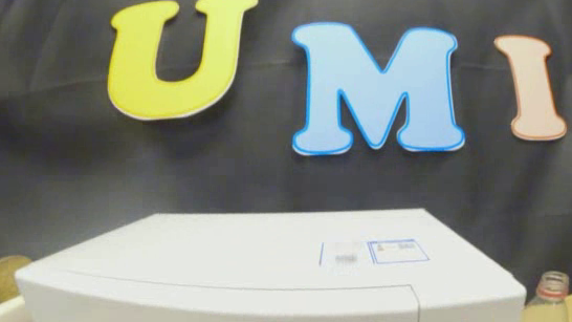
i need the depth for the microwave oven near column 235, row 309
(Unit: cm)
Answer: about 18.4cm
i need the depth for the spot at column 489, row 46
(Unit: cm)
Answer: about 65.5cm
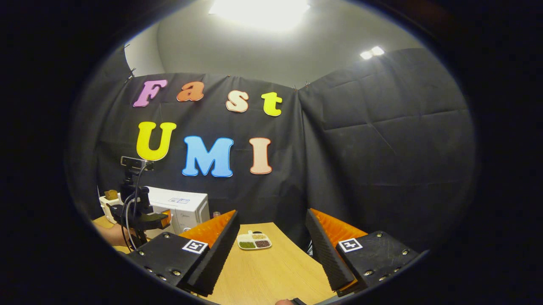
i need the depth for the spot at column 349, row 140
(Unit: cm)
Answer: about 65.6cm
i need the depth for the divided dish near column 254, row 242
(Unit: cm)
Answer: about 53.8cm
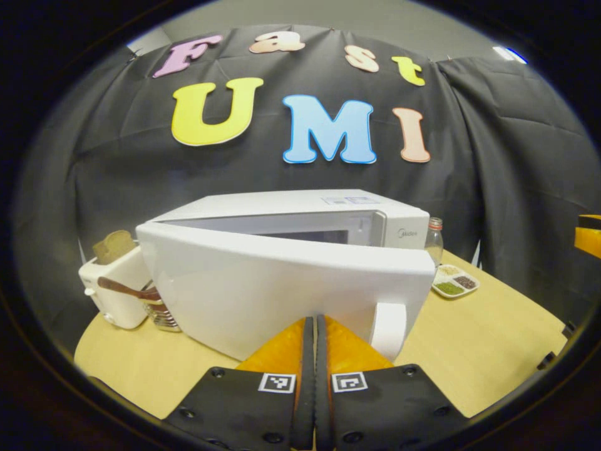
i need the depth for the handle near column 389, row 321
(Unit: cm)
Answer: about 11.2cm
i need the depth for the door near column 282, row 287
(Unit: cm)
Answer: about 15.1cm
